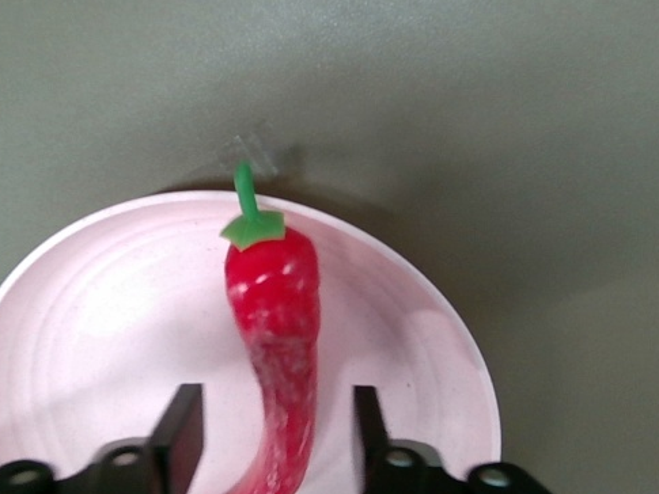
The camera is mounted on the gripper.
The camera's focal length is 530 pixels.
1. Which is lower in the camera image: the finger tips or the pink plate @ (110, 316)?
the finger tips
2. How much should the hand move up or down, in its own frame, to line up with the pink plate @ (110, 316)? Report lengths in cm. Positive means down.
-2.2
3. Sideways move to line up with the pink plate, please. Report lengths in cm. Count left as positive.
+6.3
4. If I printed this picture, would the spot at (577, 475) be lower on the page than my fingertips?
yes
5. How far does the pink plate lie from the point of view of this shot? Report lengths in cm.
19.3
